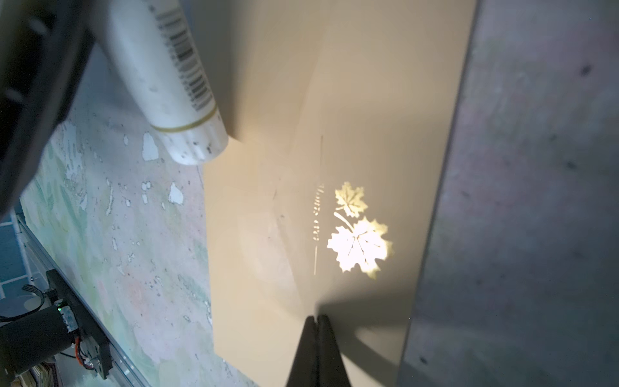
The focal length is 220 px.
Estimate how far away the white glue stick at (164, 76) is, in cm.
6.8
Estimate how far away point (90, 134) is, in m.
0.18
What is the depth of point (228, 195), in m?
0.11
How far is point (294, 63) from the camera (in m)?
0.08
